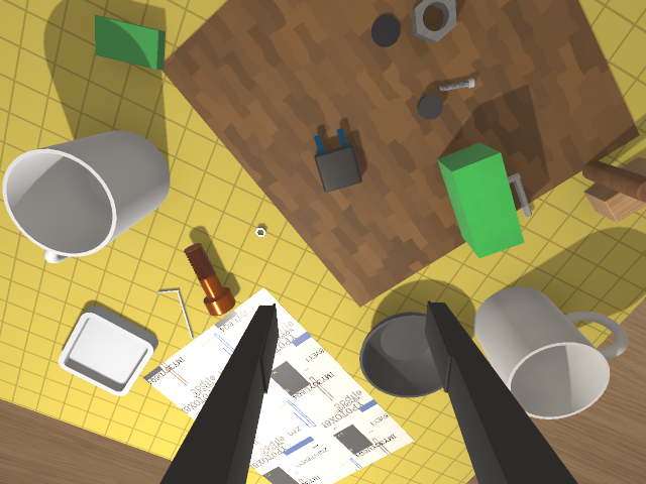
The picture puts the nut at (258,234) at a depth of 415 mm.
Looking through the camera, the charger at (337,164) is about 370 mm away.
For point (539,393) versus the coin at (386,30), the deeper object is point (539,393).
